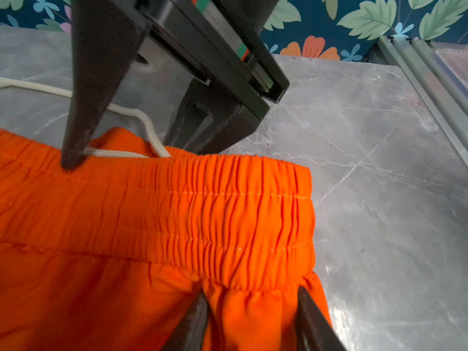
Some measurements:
If detections are sorted by top-left-origin y in ascending order, which comes first, the white drawstring at x=39, y=86 or the gathered waistband at x=226, y=213? -> the white drawstring
Should someone push the white drawstring at x=39, y=86 leftward, as the camera sees it, to bring it within the gripper's reach? -> no
If this photo were flipped left-to-right, on which side would the white drawstring at x=39, y=86 appear, right or left? -> right
If detections are sorted by top-left-origin y in ascending order, which comes first, the gathered waistband at x=226, y=213 or the white drawstring at x=39, y=86? -> the white drawstring
If this were one lens of a stereo pair, which would show the larger disparity between left and right images: the gathered waistband at x=226, y=213 or the white drawstring at x=39, y=86? -> the gathered waistband
